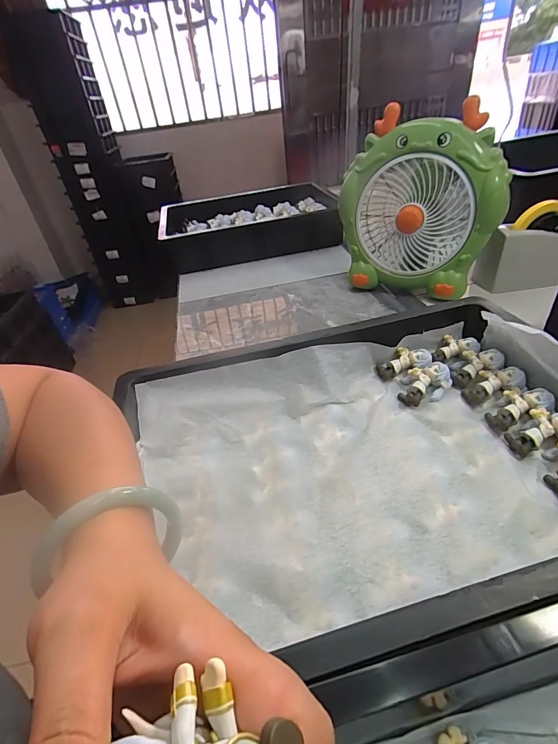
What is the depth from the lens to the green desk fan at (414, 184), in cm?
59.3
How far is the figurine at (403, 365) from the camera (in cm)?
43.9
